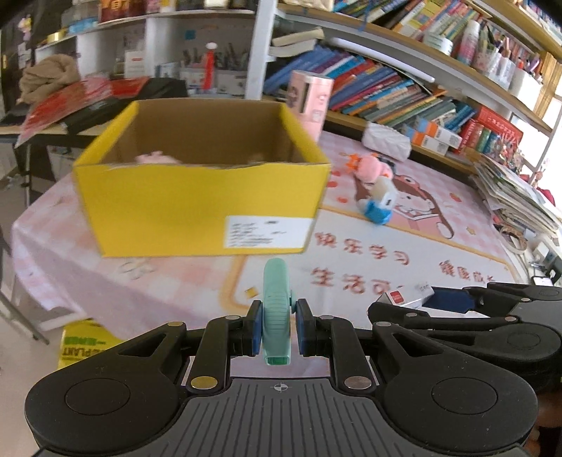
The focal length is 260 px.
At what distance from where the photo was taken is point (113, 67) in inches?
31.34

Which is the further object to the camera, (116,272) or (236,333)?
(116,272)

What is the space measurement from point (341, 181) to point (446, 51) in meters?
0.494

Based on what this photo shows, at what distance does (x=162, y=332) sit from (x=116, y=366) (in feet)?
0.084

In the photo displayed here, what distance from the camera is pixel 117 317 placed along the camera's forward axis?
8.31 inches

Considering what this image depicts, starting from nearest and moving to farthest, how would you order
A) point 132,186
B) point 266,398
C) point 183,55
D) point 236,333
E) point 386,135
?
point 266,398 < point 236,333 < point 132,186 < point 386,135 < point 183,55

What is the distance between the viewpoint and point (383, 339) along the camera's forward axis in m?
0.081

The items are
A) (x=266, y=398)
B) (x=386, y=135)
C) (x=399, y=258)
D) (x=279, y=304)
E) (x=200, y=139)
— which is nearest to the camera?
(x=266, y=398)

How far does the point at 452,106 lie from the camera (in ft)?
1.944

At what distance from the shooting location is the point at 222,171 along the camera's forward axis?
0.694 ft

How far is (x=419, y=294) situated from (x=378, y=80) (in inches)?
26.46

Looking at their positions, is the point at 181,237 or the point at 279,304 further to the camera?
the point at 181,237

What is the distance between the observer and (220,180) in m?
0.217

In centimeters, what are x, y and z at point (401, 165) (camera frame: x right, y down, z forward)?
(30.0, -19.6, 59.7)

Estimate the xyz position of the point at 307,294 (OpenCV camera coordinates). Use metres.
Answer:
(0.026, 0.054, 0.272)

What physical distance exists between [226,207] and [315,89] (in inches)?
13.21

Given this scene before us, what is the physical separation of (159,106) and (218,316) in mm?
319

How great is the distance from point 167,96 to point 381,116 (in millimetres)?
627

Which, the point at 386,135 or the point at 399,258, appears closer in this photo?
the point at 399,258

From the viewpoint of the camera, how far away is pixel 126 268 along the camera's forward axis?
0.812 feet

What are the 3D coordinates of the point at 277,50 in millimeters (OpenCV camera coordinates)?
(-14, -518, 568)

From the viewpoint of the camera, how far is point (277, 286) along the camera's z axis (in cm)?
14.2

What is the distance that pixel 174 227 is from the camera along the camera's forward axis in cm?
24.3
